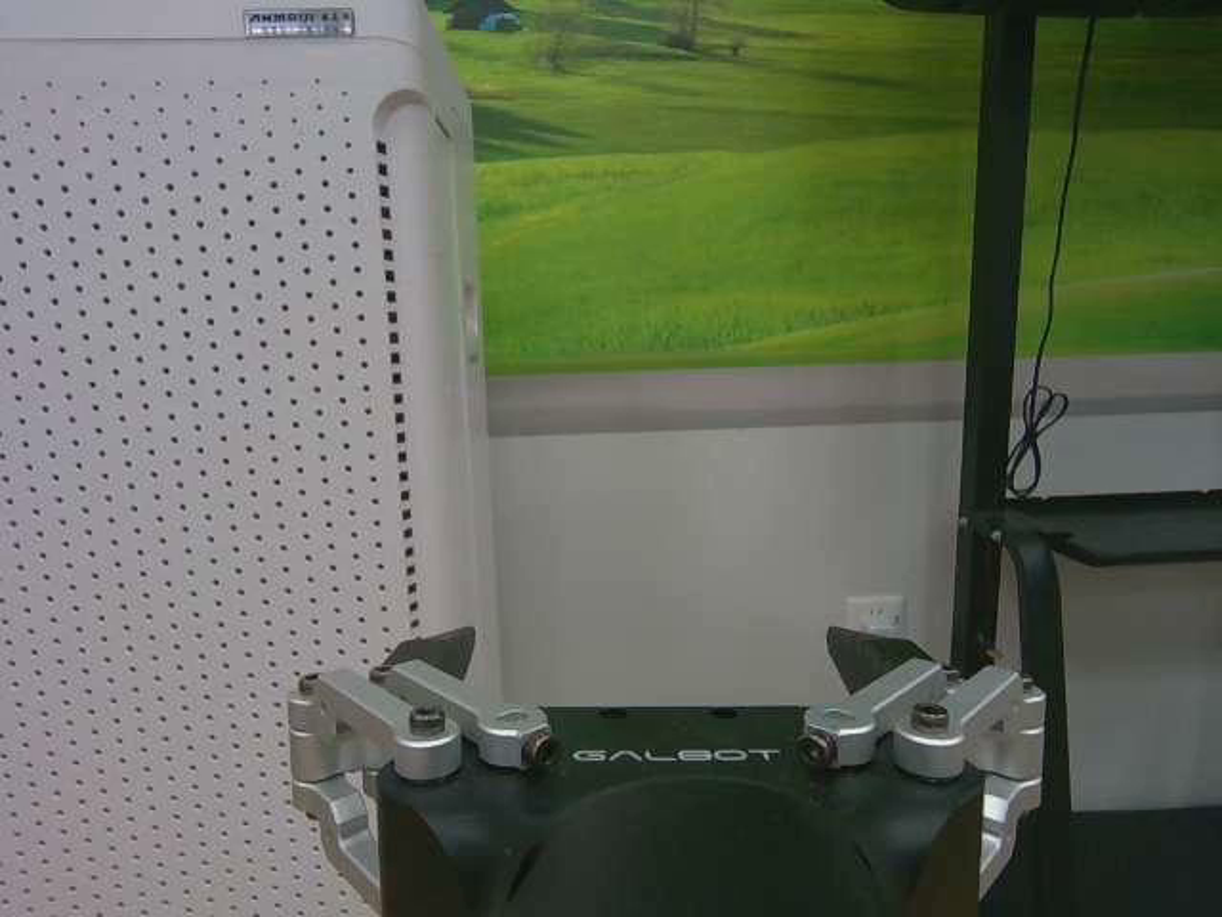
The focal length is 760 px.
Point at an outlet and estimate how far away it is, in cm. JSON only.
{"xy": [871, 612], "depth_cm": 111.4}
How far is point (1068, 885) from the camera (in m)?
0.838
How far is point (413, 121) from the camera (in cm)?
51.6
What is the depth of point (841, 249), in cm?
103.1
